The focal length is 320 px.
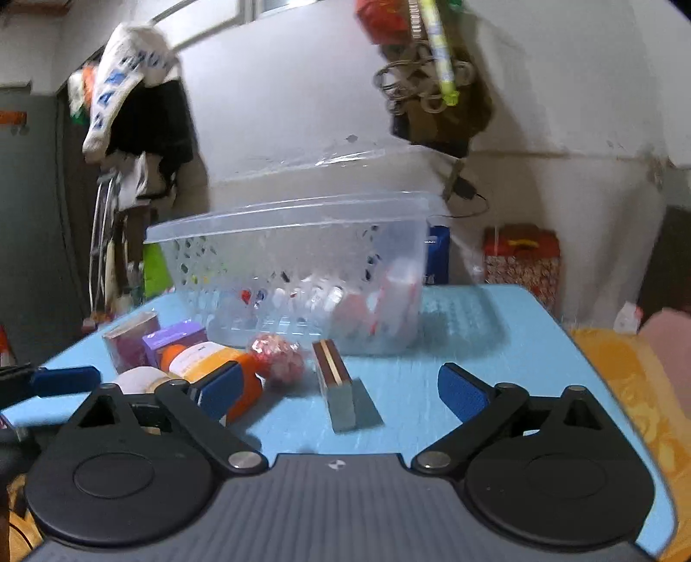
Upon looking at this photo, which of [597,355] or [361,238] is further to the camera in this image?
[597,355]

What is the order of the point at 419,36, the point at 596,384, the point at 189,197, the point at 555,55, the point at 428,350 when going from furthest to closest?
the point at 189,197 → the point at 555,55 → the point at 419,36 → the point at 428,350 → the point at 596,384

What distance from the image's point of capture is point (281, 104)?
40.19 inches

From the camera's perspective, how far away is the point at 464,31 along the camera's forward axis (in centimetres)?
75.3

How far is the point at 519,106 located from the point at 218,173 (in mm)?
1135

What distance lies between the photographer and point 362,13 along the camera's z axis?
66.9 cm

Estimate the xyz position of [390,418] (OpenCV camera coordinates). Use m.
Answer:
(0.031, 0.083, 0.195)

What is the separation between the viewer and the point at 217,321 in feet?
0.966

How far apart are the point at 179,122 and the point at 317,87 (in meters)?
0.582

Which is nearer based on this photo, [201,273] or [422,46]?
[201,273]

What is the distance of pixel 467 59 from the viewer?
0.642 metres

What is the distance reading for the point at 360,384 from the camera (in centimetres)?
23.4

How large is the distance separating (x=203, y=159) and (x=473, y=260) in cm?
111.2

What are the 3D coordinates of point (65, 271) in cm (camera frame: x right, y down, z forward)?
(-211.6, -13.0, 178.5)

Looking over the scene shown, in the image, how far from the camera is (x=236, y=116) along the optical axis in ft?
3.535

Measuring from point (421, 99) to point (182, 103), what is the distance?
999mm

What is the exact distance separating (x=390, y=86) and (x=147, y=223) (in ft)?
3.980

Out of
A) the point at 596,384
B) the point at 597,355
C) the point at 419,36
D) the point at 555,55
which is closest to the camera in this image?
the point at 596,384

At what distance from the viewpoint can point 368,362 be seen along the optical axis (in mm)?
264

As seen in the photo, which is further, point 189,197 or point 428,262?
point 189,197

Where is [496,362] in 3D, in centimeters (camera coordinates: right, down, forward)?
(12.5, 6.0, 23.6)

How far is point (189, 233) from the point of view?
247 millimetres

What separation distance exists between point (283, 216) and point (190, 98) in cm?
131.7
